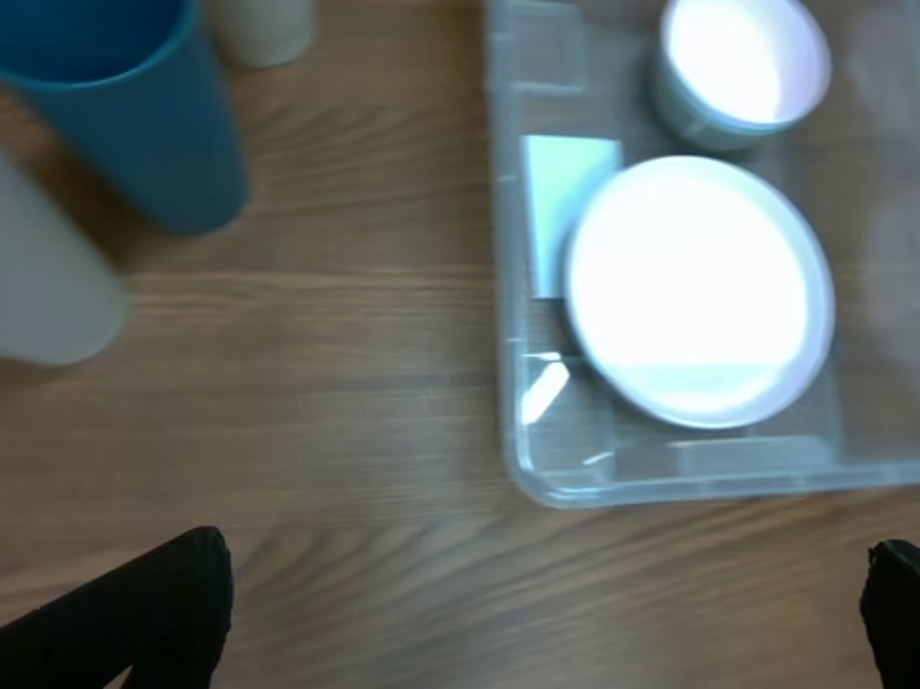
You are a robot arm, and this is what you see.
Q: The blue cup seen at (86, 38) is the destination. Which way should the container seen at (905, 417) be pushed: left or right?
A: Left
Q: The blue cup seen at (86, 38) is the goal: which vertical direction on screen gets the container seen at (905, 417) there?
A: Up
